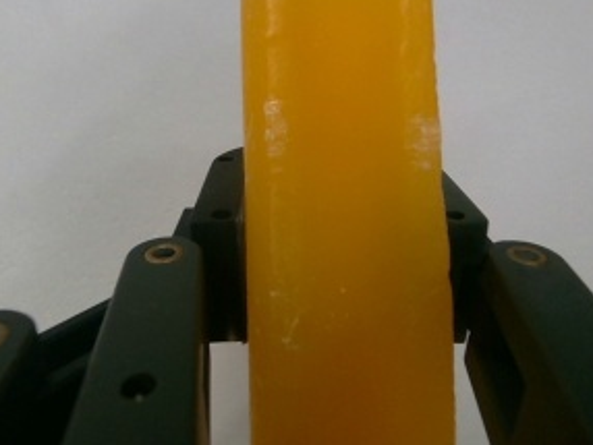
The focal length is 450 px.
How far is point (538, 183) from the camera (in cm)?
17.6
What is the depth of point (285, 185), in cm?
7.6
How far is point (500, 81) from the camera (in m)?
0.186
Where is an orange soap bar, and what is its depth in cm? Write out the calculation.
Position in the image: (349, 290)
Edge pixels: (245, 205), (441, 199)
Apparent size = sqrt((441 - 245)**2 + (205 - 199)**2) = 196 px
Actual size ~ 3.4 cm
Distance from the camera = focal length * actual size / apparent size = 450 * 3.4 / 196 = 7.8 cm
